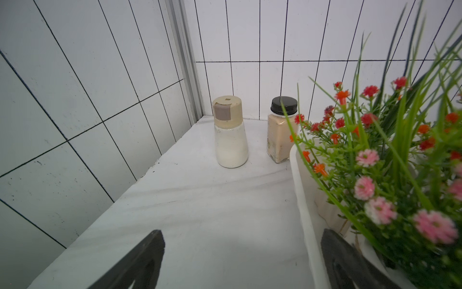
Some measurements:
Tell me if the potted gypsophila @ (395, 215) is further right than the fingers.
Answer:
Yes.
